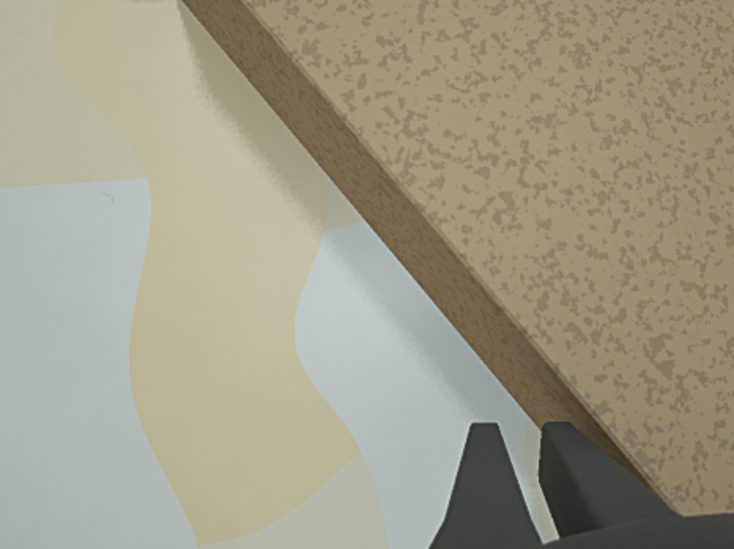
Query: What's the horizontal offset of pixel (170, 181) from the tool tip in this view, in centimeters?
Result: left by 10.0
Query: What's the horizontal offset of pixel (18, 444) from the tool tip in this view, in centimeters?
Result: left by 13.6
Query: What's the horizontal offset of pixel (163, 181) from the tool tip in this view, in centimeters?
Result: left by 10.2
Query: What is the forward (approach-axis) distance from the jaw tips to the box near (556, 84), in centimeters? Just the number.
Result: 1.6
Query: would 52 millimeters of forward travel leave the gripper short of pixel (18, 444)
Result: No
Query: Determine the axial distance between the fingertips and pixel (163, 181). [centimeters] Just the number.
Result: 6.4
